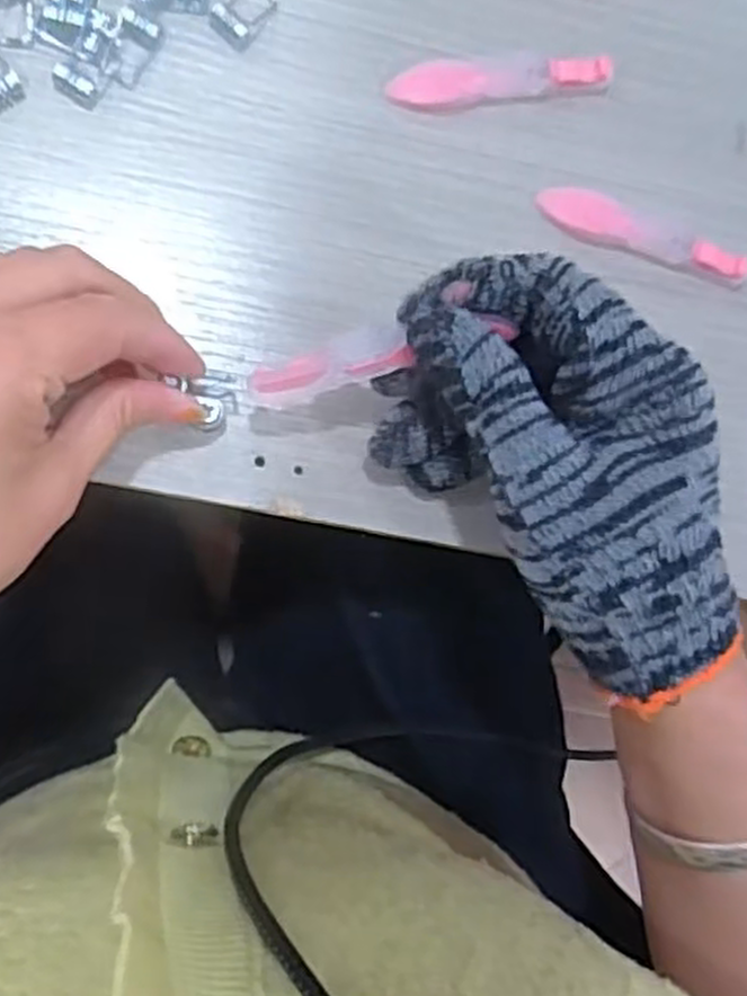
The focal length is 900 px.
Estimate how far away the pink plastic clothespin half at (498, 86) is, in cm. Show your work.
Edge pixels: (386, 86), (610, 82)
Physical span ≈ 7.7 cm
Apparent span = √((610 − 386)² + (86 − 82)²) = 224 px
Distance from the camera = focal length × physical span ÷ apparent span = 900 × 7.7 ÷ 224 = 30.9 cm
